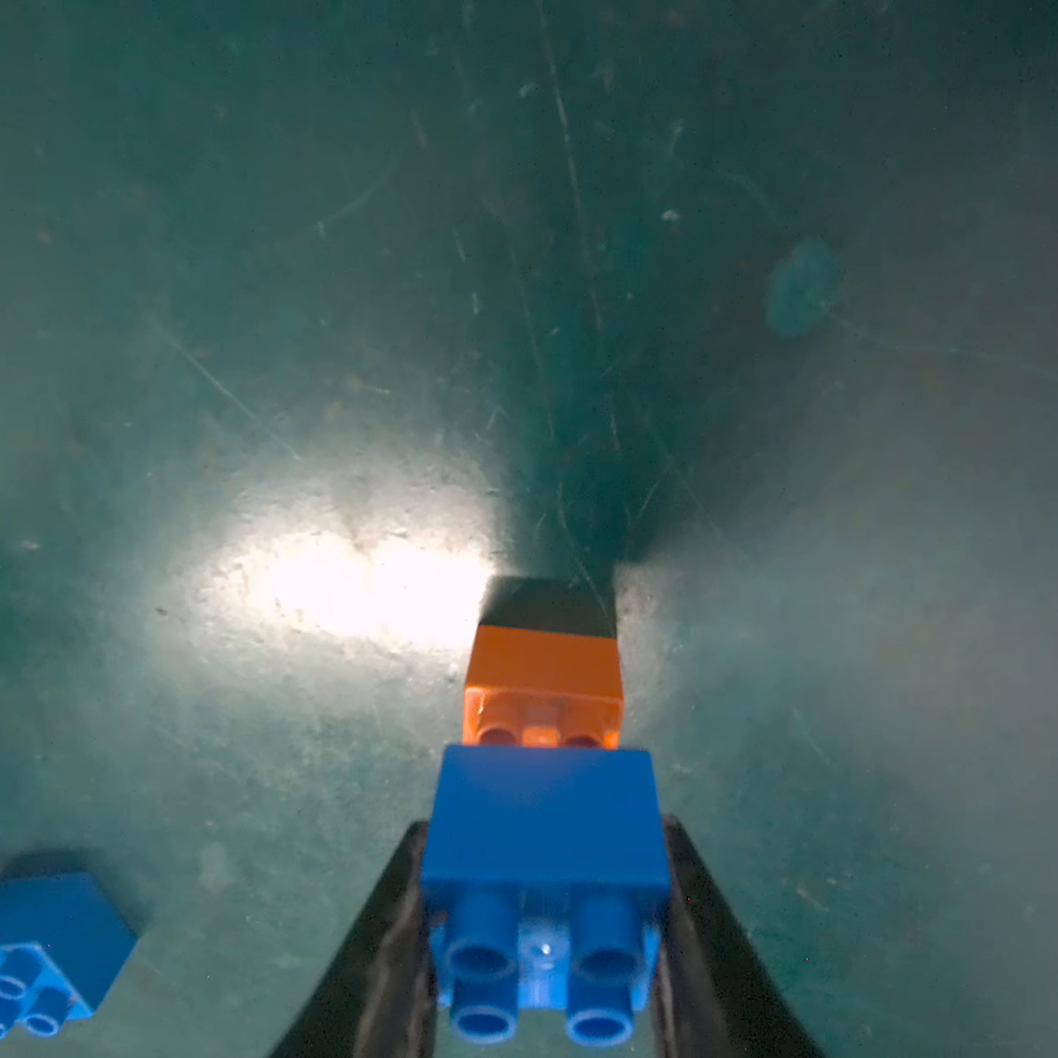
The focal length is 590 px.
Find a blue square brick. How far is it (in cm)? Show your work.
Position in the image: (546, 879)
Endpoints: (424, 892), (667, 899)
Size in pixels = √((667 − 424)² + (899 − 892)²) = 243 px
Real size ≈ 3.0 cm
Distance = focal length × real size / size in pixels = 590 × 3.0 / 243 = 7.3 cm
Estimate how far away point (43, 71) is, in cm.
10.0
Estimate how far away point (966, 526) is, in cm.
12.1
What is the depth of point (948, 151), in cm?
9.7
